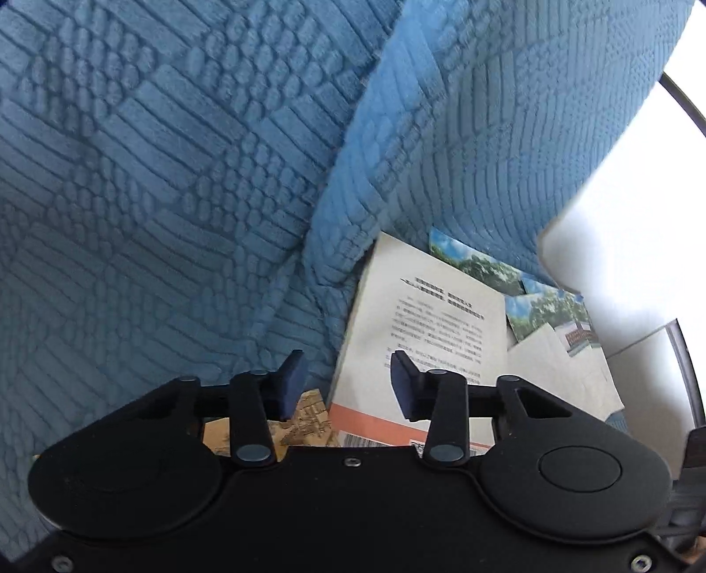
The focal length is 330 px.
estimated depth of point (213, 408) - 8 cm
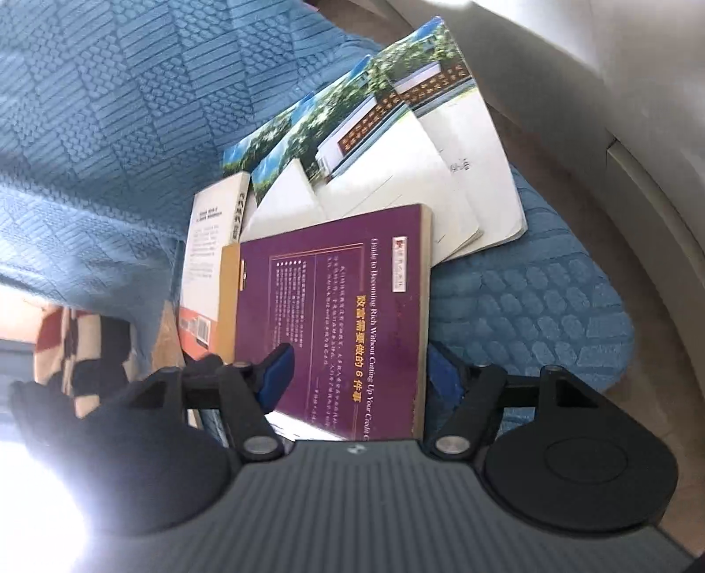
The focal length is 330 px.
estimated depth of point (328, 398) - 18 cm
